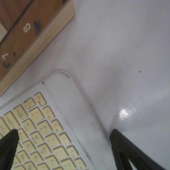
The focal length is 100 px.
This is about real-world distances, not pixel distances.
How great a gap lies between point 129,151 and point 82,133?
44mm

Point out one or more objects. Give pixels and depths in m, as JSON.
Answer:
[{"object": "yellow keypad", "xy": [45, 132], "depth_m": 0.109}]

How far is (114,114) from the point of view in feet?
0.338

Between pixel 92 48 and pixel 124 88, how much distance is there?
0.045m

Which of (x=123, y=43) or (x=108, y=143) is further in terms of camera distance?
(x=108, y=143)

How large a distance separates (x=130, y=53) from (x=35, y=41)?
7.7 cm

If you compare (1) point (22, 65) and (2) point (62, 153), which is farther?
(2) point (62, 153)

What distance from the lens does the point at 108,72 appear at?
0.093 m

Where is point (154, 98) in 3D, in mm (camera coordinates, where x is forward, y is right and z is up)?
(101, 59, -11)

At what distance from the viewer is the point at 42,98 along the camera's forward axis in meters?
0.099

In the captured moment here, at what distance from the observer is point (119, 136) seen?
0.094 m

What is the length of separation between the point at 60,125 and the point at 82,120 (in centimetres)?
2.7

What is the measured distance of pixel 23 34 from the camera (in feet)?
0.186

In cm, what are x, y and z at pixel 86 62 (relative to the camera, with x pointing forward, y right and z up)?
(9.0, 0.0, 2.0)

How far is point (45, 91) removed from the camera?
0.097 m

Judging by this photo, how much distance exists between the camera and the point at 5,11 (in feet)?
0.173

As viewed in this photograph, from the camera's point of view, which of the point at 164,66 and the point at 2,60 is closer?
the point at 2,60

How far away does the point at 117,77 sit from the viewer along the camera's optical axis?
9.4 cm
